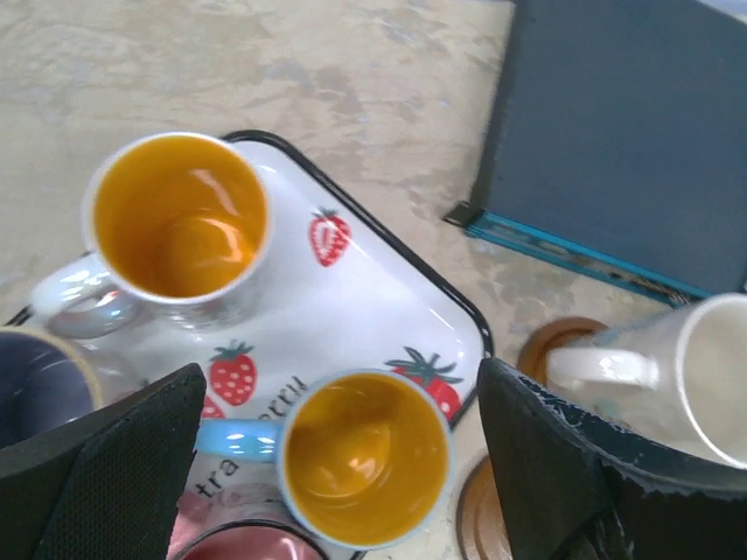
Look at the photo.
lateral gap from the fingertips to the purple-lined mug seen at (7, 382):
left 19 centimetres
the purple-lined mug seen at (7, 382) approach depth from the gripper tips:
6 centimetres
